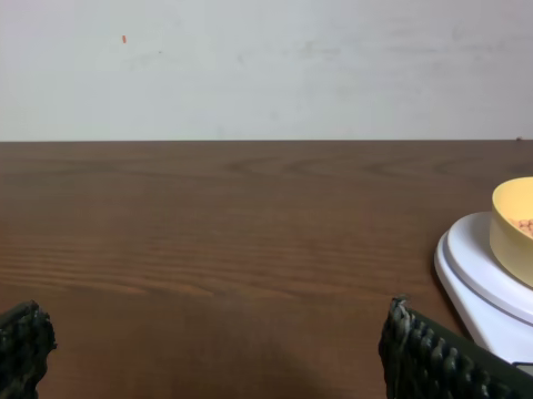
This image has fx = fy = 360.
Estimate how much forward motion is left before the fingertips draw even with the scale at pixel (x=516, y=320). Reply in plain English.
The fingertips would come level with the scale at pixel (x=516, y=320) after a forward move of 119 mm.
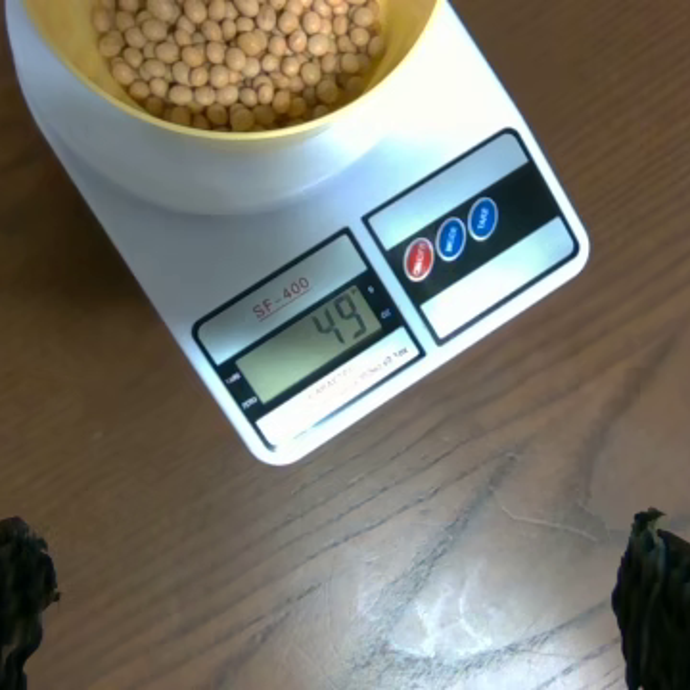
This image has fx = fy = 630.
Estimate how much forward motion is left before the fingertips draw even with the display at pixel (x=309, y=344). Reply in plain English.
The fingertips would come level with the display at pixel (x=309, y=344) after a forward move of 132 mm.
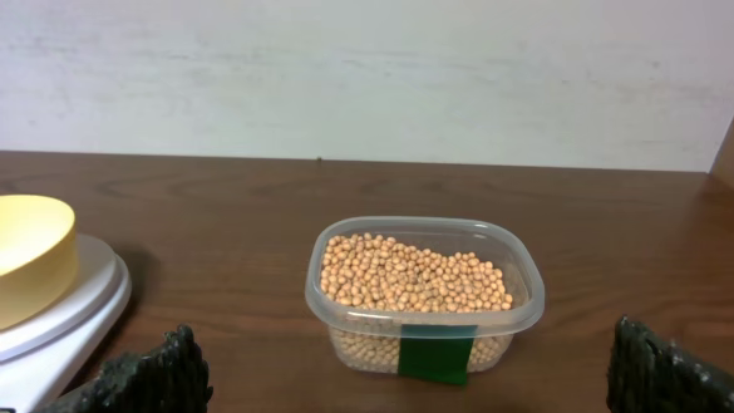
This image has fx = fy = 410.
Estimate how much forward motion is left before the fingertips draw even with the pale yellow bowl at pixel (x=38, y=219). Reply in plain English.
The fingertips would come level with the pale yellow bowl at pixel (x=38, y=219) after a forward move of 202 mm.
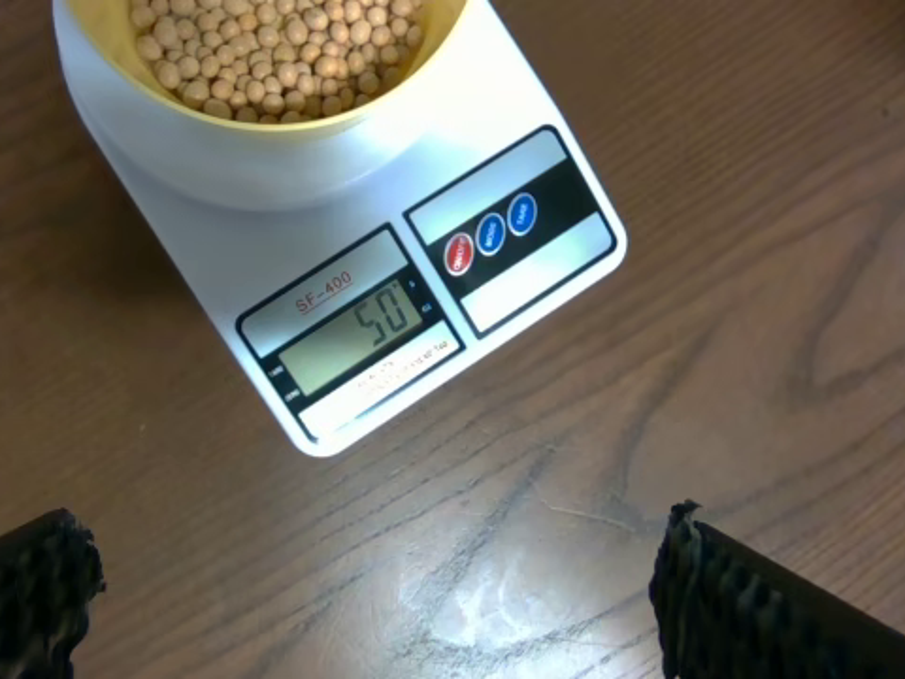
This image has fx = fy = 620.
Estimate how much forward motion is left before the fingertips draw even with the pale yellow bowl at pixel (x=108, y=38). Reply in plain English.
The fingertips would come level with the pale yellow bowl at pixel (x=108, y=38) after a forward move of 115 mm.
